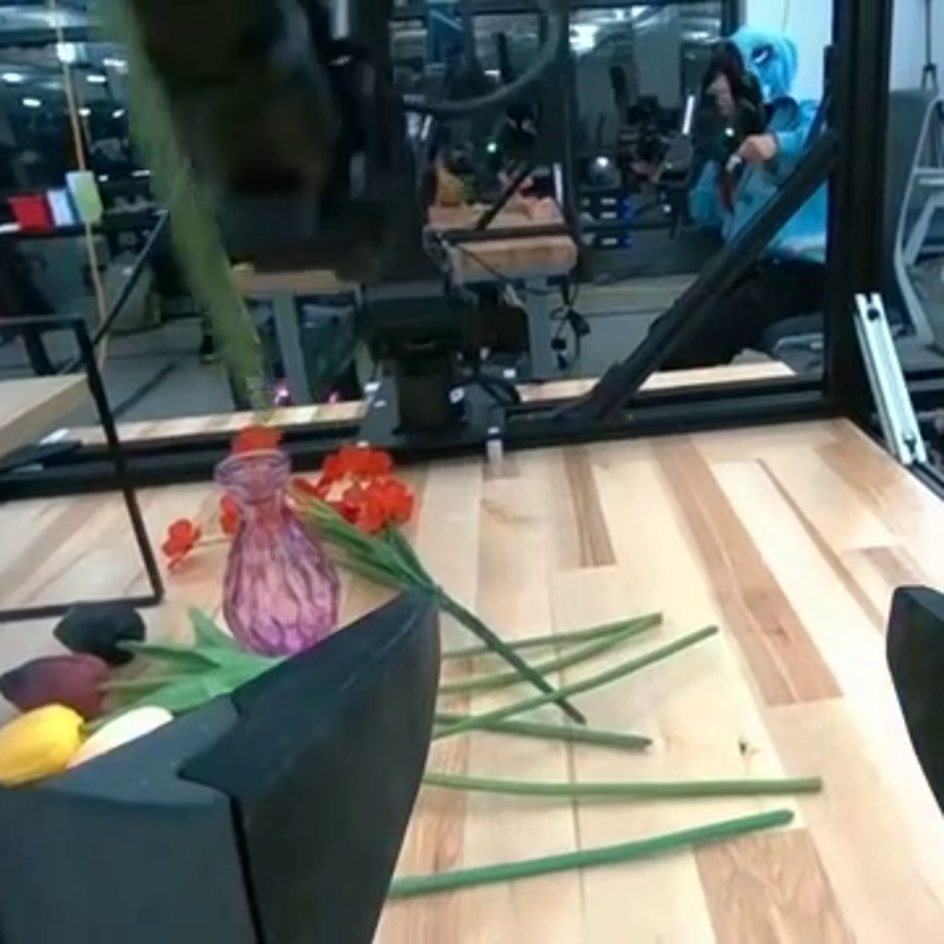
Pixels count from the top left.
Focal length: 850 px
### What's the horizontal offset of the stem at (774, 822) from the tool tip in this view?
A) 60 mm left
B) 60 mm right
B

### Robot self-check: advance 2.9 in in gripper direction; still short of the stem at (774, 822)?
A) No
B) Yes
B

